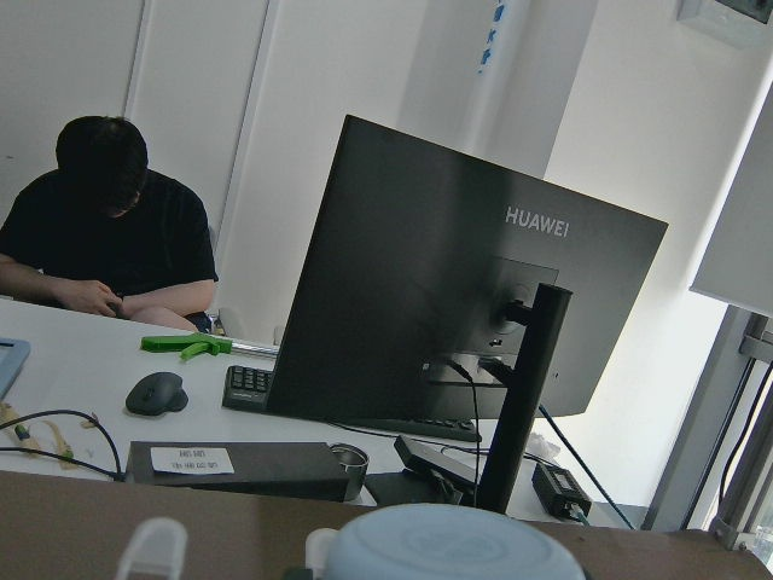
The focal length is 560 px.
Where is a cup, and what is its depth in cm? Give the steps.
Location: (353, 458)
Opposite edges: (346, 444), (359, 490)
Span in pixels = sqrt((359 - 346)**2 + (490 - 444)**2) = 48 px
Actual span ~ 6.1 cm
Distance from the camera = focal length * actual span / span in pixels = 560 * 6.1 / 48 = 71.2 cm
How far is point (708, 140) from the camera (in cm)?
196.6
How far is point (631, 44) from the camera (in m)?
1.783
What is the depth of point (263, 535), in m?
0.450
